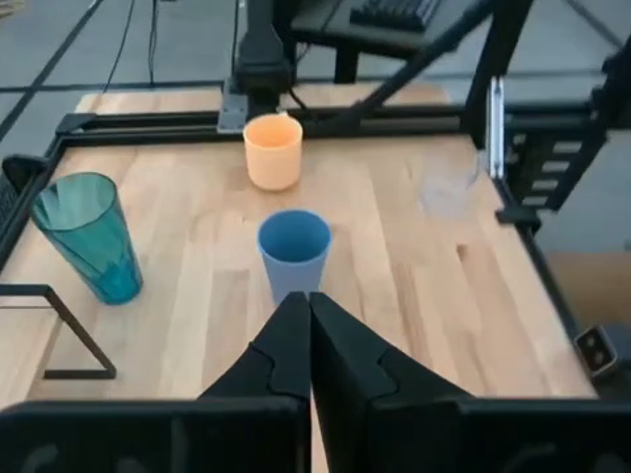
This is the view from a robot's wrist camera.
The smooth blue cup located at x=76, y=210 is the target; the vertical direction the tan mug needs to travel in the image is down.
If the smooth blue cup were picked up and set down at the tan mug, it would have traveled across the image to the right.
